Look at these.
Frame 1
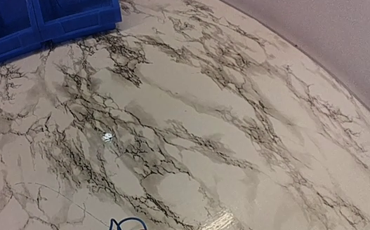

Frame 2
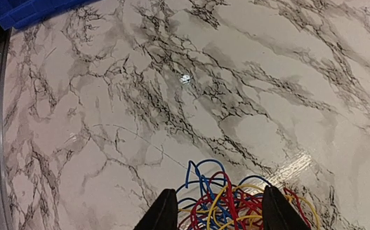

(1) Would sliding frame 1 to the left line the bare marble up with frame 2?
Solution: no
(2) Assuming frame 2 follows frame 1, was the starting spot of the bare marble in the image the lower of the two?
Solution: yes
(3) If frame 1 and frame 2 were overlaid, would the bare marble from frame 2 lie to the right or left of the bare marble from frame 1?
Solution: right
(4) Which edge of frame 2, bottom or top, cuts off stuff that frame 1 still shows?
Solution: top
